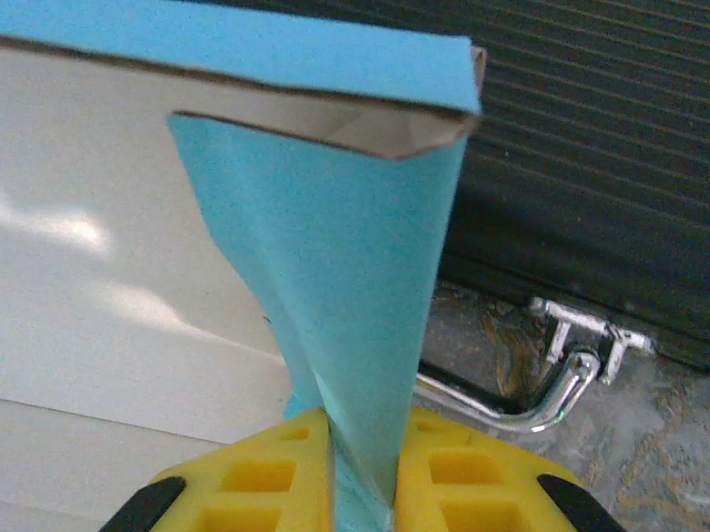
- How far into the scene is the black case located at [577, 166], counting from the camera?
- 9.4 cm
- How far into the scene is the spot at pixel [561, 267], counting from the camera?
- 10.1 cm
- How far into the scene is the spot at pixel [637, 202], counting from the camera?
- 9.2 cm
- How far into the scene is the spot at pixel [681, 59], counting from the camera?
- 9.9 cm
- How far into the scene is the spot at pixel [232, 62], counting from the camera?
- 4.3 cm
- How far into the scene is the spot at pixel [614, 192], counting from the camera?
- 9.2 cm
- what is distance of the spot at pixel [513, 121] to the camera
- 9.8 cm
- What distance is there between the spot at pixel [232, 62] and the black case located at [577, 166]?
- 8.0 cm
